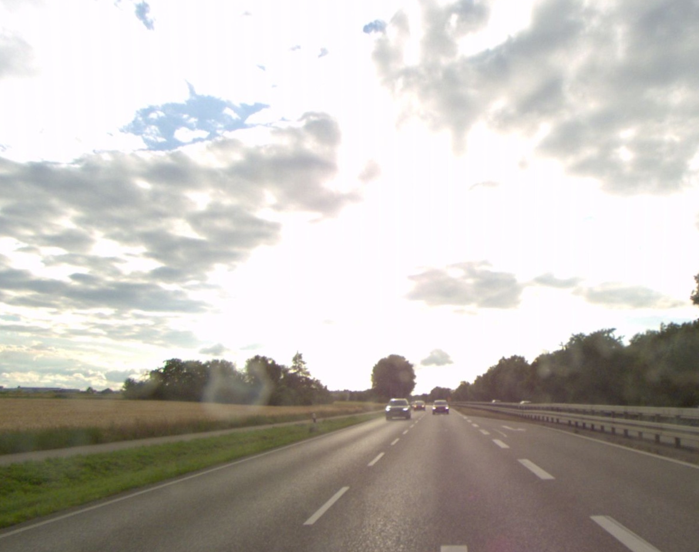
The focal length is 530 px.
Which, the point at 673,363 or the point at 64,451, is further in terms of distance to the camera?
the point at 673,363

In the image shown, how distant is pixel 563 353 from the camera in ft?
207

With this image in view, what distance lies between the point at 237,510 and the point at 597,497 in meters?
5.75

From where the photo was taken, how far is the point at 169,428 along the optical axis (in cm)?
2935

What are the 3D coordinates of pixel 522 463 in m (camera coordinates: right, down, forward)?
(4.24, 4.48, 11.97)

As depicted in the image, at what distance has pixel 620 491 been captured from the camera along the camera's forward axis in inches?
310

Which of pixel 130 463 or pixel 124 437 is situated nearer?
pixel 130 463

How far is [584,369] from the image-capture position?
57194 mm

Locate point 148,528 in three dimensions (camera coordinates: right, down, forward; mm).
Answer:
(-2683, 3427, 7208)

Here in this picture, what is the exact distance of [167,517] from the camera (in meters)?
8.02

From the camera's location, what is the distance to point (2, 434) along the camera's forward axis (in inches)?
805

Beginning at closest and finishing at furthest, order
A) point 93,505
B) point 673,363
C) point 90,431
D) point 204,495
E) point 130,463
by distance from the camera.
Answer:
point 93,505 → point 204,495 → point 130,463 → point 90,431 → point 673,363

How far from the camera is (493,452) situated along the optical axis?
1454 centimetres

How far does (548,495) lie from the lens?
7855 mm

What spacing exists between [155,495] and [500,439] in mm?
13091

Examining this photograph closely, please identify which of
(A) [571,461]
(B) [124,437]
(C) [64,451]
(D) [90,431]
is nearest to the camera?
(A) [571,461]

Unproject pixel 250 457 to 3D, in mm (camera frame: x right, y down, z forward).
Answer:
(-2921, 5476, 16047)

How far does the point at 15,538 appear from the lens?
719cm

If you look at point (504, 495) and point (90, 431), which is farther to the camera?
point (90, 431)

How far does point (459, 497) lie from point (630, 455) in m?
7.17

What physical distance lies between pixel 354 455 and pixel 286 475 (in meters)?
4.19

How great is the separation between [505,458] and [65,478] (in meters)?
11.6

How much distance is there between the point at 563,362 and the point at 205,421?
151 ft
